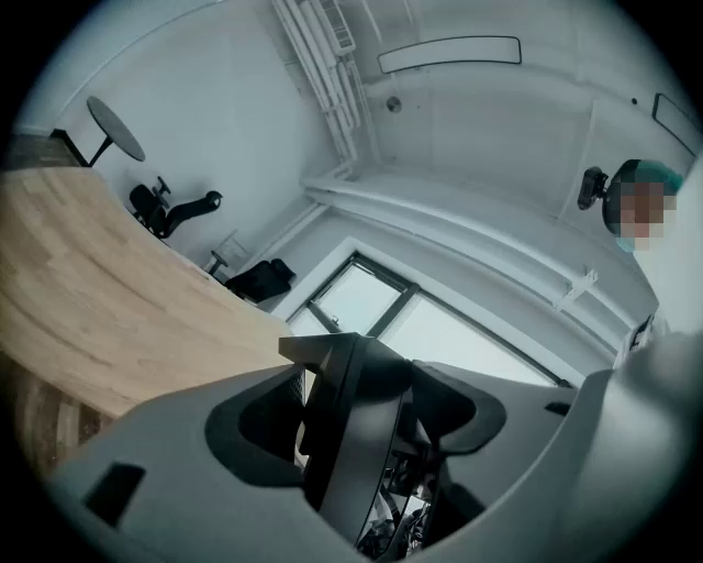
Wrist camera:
what depth is the spot at pixel <265, 196> at
(in metres) No need to be exact. Just the number.
Answer: 2.0
Camera distance of the spot at pixel <498, 296>? (in metres) No need to be exact. Just the number.
Answer: 1.1
Camera distance of the spot at pixel <350, 309>? (in metres) No need to be exact. Just the number.
Answer: 1.8
What depth would a depth sensor at the camera report for the spot at pixel <487, 183>? (in metres) No need to be exact. Just the number.
Answer: 1.5
Is the distance from the camera to the spot at pixel <208, 337> smaller than the distance from the camera to the spot at pixel <408, 242>? Write 1 for yes and 0 for no.
Answer: 1
How far is the spot at pixel <240, 185> from where the picture was taken? (in metres) No need to be exact. Just the number.
Answer: 1.7
How far are the spot at pixel <208, 337> and the spot at pixel <487, 183> from each other? (in metres) No need to be exact. Just the number.
Answer: 2.6
